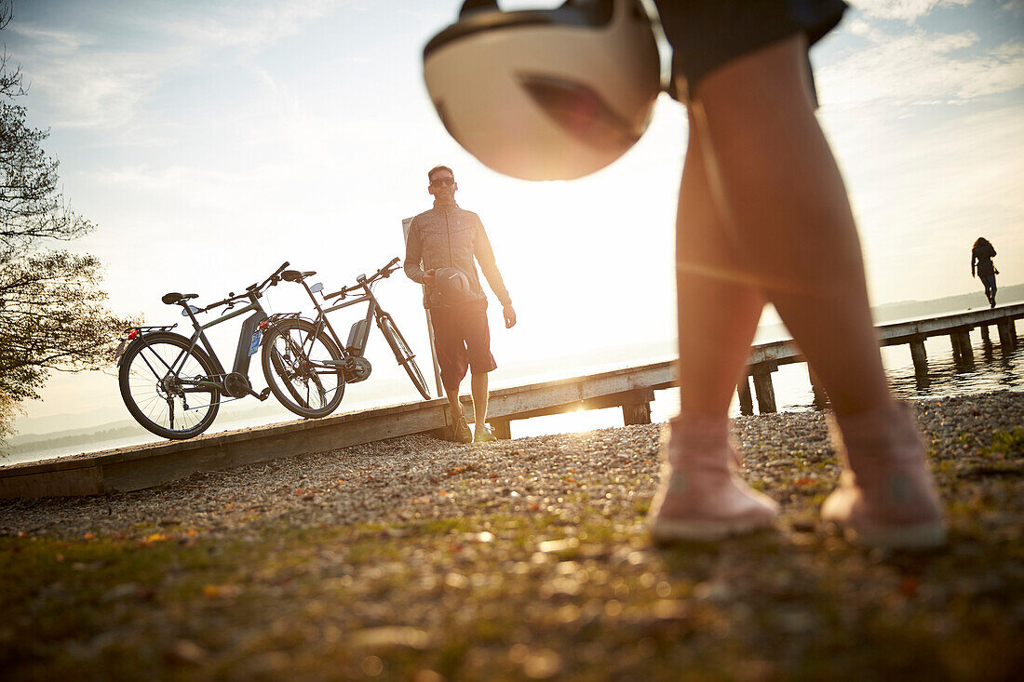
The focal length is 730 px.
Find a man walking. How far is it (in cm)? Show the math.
Location: (457, 295)
Endpoints: (438, 166), (478, 440)
Span in the image = √((478 − 438)² + (440 − 166)²) = 277 px
Physical span ≈ 173.1 cm
Distance from the camera = focal length × physical span ÷ span in the image = 730 × 173.1 ÷ 277 = 456.2 cm
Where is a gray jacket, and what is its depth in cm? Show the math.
Location: (451, 250)
Endpoints: (412, 220), (511, 299)
Span in the image = √((511 − 412)² + (299 − 220)²) = 127 px
Physical span ≈ 79.7 cm
Distance from the camera = focal length × physical span ÷ span in the image = 730 × 79.7 ÷ 127 = 458.1 cm
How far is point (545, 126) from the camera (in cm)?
156.5
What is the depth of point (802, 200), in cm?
141.0
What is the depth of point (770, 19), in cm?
139.6
